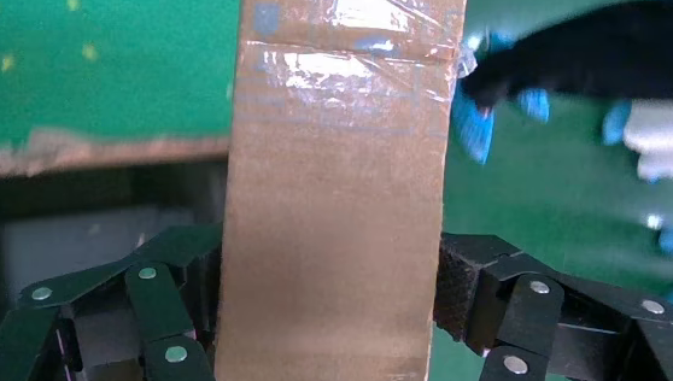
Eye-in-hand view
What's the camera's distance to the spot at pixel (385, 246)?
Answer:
Its depth is about 0.126 meters.
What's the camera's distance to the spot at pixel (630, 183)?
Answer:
Its depth is about 1.812 meters.
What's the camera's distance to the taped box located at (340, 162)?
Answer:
Its depth is about 0.122 meters.
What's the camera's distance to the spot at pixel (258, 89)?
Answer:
Its depth is about 0.118 meters.
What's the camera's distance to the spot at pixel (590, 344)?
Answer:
Its depth is about 0.108 meters.
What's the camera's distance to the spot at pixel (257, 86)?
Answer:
Its depth is about 0.118 meters.
